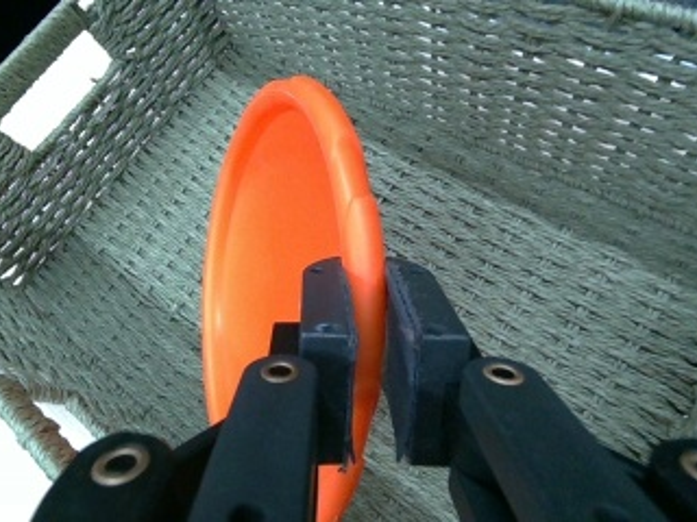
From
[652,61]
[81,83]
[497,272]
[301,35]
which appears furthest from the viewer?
[81,83]

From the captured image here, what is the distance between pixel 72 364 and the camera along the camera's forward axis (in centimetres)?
26.6

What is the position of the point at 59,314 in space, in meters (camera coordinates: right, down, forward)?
(-0.202, 0.037, 0.316)

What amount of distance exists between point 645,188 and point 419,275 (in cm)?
21.1

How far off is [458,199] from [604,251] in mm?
83

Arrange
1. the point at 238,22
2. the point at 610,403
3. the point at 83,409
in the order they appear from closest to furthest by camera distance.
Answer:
the point at 83,409 → the point at 610,403 → the point at 238,22

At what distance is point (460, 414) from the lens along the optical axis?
0.073m

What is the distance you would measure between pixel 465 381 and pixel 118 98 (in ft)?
1.080

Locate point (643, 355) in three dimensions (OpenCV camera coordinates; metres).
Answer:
(0.145, 0.047, 0.243)

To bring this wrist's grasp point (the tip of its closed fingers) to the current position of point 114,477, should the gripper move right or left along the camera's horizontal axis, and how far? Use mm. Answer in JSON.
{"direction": "left", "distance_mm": 27}

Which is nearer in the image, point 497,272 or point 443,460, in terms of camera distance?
point 443,460

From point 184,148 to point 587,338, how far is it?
0.960ft

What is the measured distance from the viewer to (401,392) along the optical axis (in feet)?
0.266

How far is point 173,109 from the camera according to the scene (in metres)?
0.360

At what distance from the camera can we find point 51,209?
314mm

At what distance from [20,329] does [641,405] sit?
0.329 m

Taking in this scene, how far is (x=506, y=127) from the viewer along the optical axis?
274mm

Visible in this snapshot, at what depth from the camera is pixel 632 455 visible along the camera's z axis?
22.9 centimetres

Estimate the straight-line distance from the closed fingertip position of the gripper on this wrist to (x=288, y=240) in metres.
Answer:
0.088

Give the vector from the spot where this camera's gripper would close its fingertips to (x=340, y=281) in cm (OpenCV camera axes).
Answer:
(-0.2, -0.2, -2.1)

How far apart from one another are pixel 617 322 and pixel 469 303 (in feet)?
0.238

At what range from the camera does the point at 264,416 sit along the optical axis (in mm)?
60

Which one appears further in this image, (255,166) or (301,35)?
(301,35)

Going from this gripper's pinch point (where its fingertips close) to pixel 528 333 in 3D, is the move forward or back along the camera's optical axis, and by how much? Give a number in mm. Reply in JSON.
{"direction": "forward", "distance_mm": 143}

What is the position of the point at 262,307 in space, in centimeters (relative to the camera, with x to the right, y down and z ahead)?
(-3.8, 2.1, 20.8)

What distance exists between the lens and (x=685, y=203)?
24.5cm
